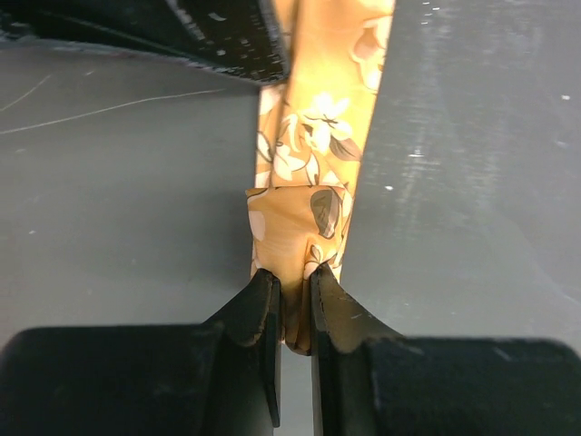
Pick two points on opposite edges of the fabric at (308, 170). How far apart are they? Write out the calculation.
True size ≈ 4.1 cm
Edges: (257, 163), (356, 178)
Apparent size = sqrt((356 - 257)^2 + (178 - 163)^2) = 100 px
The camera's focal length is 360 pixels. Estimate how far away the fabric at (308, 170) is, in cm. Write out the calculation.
Distance from the camera = focal length * true size / apparent size = 360 * 4.1 / 100 = 14.8 cm
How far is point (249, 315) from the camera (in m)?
0.09
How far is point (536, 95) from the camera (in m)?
0.13
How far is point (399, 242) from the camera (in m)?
0.15
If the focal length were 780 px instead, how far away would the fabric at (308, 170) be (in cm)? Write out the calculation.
Distance from the camera = focal length * true size / apparent size = 780 * 4.1 / 100 = 32.0 cm
